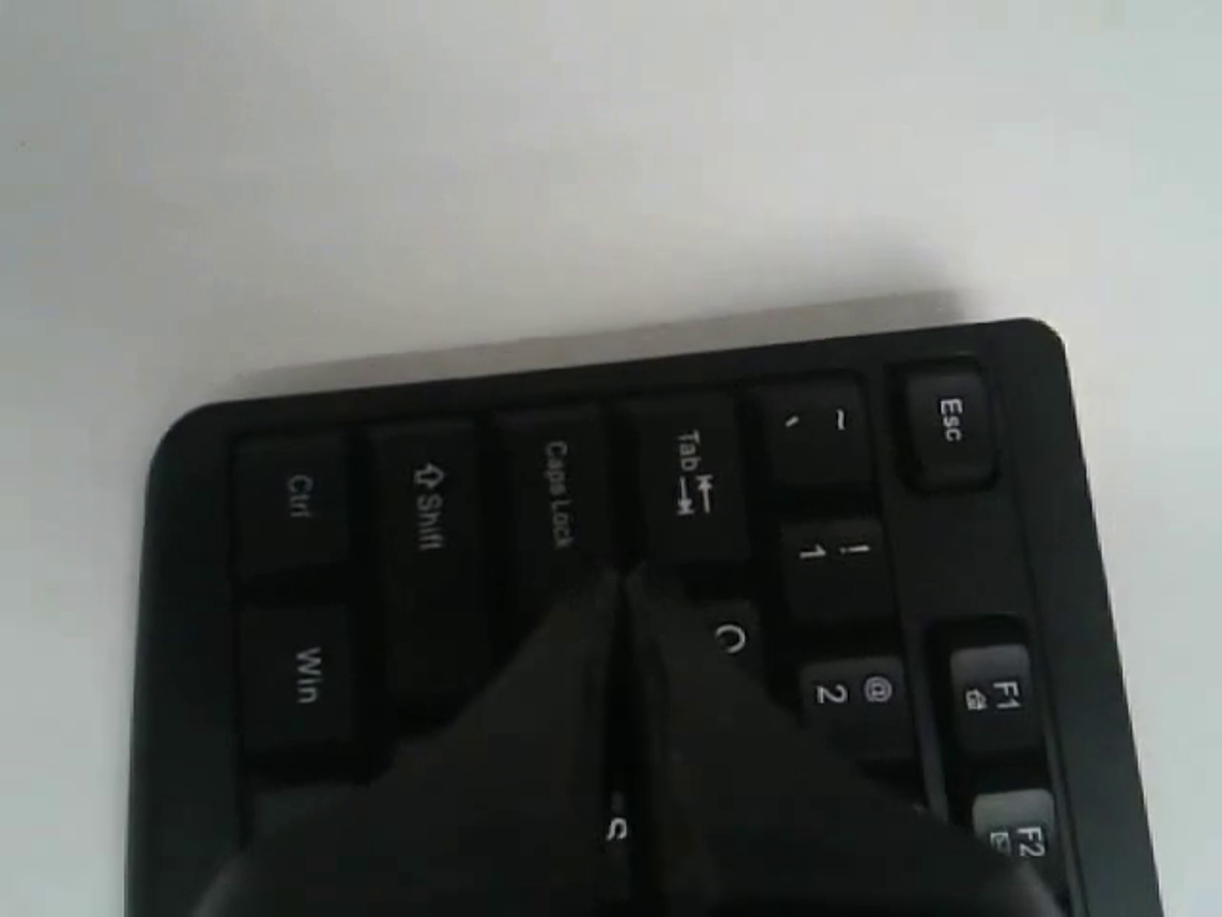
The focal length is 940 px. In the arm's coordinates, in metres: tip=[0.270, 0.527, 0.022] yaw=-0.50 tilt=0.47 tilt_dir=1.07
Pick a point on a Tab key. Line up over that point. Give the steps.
Tab key: pixel (688, 480)
Where the gripper would land: (614, 653)
Gap right in the image ~ 0.009 m
Gap up in the image ~ 0.027 m
Image right, in the arm's axes = (cos(yaw), sin(yaw)) = (cos(-0.50), sin(-0.50)) = (0.878, -0.479)
Image up, in the arm's axes = (-sin(yaw), cos(yaw)) = (0.479, 0.878)
Move = gap right * image right + gap up * image up = 0.009 * (0.878, -0.479) + 0.027 * (0.479, 0.878) = (0.021, 0.019) m
Goal = tip + move = (0.270, 0.527) + (0.021, 0.019) = (0.291, 0.546) m
Length of the move = sqrt(0.021**2 + 0.019**2) = 0.028 m
Lined up already (within 0.02 m)? 0.028 >= 0.02, so no
